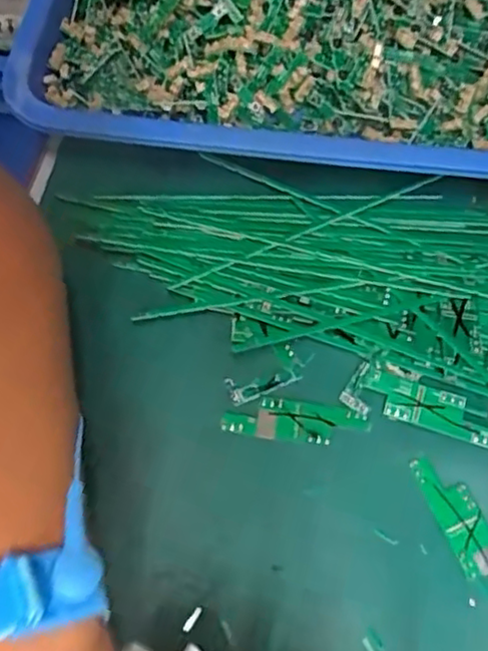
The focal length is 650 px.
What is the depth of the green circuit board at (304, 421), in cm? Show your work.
Edges: (224, 412), (366, 429)
Actual size ≈ 8.1 cm
Size in pixels = √((366 − 224)² + (429 − 412)²) = 143 px
Distance = focal length × actual size ÷ size in pixels = 650 × 8.1 ÷ 143 = 36.8 cm
